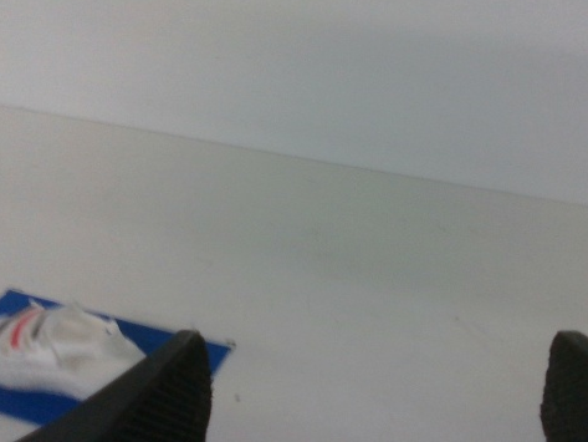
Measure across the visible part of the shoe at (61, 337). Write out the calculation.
Real size ≈ 5.8 cm
Opposite edges: (53, 393), (66, 305)
Size in pixels = √((66 - 53)² + (393 - 305)²) = 89 px
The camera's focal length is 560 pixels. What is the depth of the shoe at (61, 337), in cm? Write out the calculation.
Depth = focal length × real size / size in pixels = 560 × 5.8 / 89 = 36.5 cm
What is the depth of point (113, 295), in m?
0.493
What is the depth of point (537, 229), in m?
0.579
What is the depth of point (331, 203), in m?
0.618
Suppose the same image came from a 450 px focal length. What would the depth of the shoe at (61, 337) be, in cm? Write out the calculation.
Depth = focal length × real size / size in pixels = 450 × 5.8 / 89 = 29.3 cm
